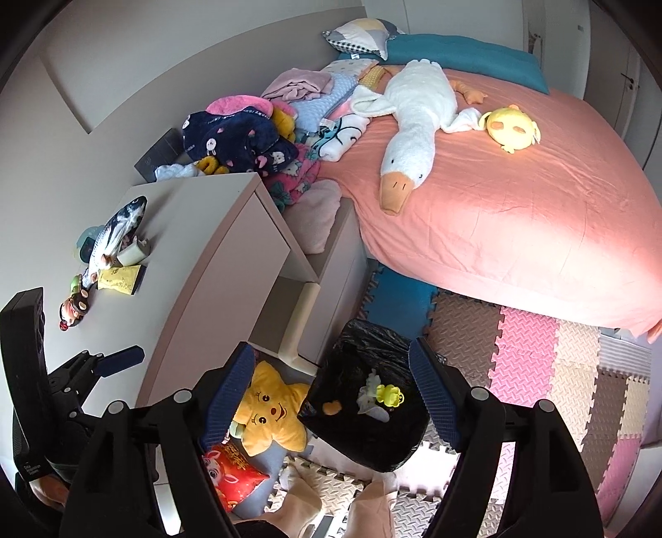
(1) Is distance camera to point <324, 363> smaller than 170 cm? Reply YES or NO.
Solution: YES
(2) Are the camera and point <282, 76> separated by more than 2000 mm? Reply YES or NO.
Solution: NO
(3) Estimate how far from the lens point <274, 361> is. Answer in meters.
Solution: 0.918
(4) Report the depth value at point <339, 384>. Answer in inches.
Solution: 31.1
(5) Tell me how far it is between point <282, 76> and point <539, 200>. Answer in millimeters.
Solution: 974
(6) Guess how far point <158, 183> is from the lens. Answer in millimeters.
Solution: 437
